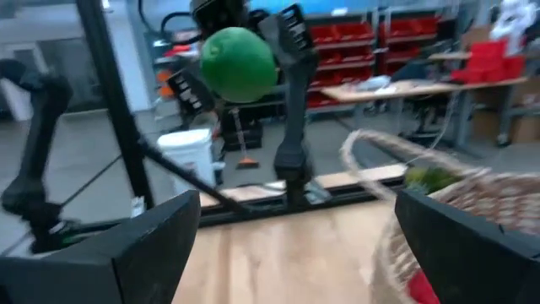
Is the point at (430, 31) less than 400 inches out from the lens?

Yes.

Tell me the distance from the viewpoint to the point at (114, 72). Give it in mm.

518 millimetres.

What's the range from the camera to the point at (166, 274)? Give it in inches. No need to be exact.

3 inches.

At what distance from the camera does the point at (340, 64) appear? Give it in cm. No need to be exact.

414 centimetres.

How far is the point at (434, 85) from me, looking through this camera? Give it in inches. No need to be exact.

102 inches.

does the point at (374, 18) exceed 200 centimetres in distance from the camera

Yes.

